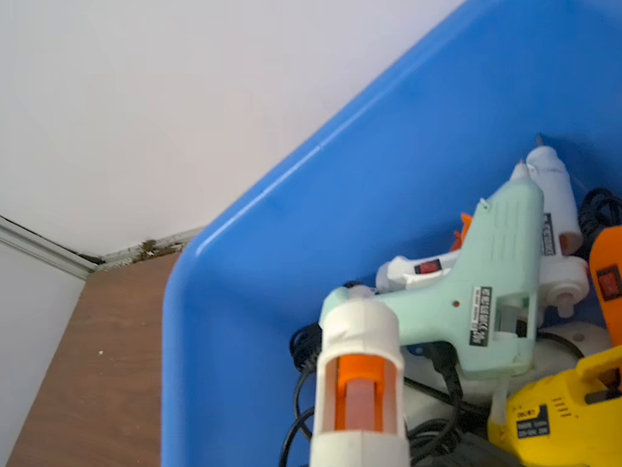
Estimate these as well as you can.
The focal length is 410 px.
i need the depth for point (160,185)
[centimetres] 49
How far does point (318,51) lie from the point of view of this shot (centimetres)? 29
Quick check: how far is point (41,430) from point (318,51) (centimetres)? 66
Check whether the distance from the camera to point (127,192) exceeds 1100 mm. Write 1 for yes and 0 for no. 0
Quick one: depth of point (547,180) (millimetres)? 221
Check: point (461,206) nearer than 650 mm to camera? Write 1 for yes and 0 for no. 1
